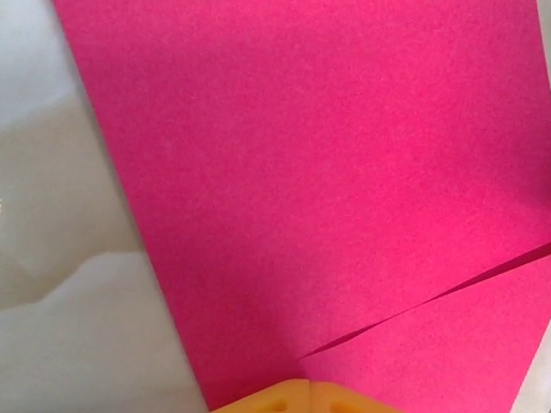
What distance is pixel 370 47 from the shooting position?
9.3cm

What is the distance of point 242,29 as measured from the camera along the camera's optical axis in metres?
0.085

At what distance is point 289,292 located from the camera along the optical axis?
0.299ft

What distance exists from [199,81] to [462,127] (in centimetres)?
5.5

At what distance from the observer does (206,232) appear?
0.085m

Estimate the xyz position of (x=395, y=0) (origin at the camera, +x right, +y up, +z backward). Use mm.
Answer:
(23, 40, -94)

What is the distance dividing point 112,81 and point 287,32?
1.22 inches

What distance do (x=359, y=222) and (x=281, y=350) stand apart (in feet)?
0.094

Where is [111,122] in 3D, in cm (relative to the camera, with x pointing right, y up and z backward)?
(-2.6, 1.3, -7.9)

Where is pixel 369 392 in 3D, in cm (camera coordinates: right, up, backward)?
(1.9, -3.9, -9.9)

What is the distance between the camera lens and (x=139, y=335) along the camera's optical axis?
8.3 cm

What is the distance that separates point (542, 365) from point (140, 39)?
11.6 centimetres

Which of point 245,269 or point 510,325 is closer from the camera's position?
point 245,269

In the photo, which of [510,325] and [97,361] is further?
[510,325]

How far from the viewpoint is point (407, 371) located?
10.1 centimetres

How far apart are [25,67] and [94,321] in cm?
4.1

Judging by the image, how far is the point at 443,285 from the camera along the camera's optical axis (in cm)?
10.3

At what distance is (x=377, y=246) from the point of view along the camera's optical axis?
0.096 meters

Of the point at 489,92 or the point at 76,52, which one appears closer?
the point at 76,52

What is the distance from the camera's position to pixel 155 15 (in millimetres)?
80

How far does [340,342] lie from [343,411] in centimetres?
1.8
